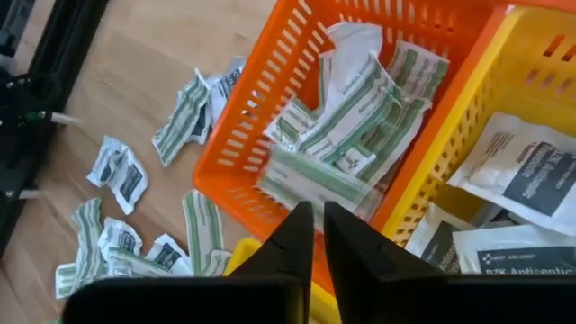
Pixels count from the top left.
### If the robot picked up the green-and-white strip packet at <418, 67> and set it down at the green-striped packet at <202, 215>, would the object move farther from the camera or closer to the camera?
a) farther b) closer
a

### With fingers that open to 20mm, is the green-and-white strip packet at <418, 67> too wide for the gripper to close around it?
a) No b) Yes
b

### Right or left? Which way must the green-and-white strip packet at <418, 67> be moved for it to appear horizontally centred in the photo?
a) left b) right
a

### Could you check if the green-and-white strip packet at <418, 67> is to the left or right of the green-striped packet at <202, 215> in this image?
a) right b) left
a

